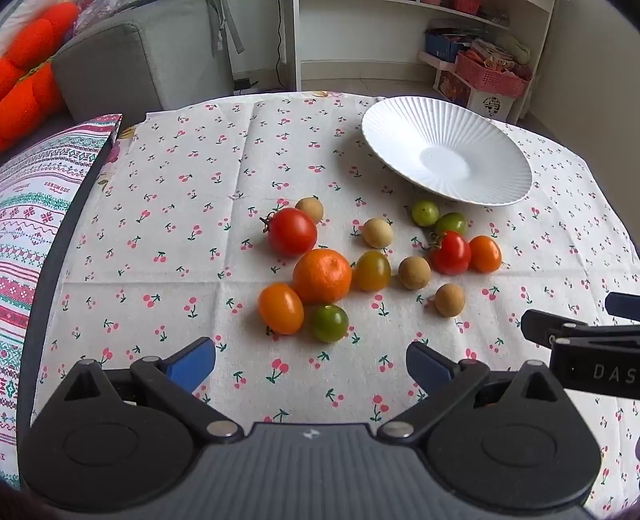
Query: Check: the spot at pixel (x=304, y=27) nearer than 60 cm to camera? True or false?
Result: False.
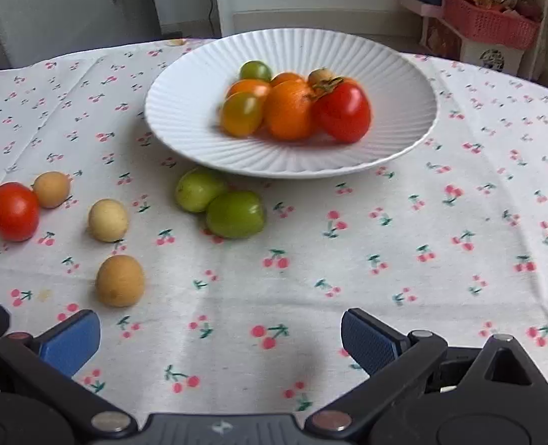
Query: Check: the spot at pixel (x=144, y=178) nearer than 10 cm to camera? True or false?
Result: False.
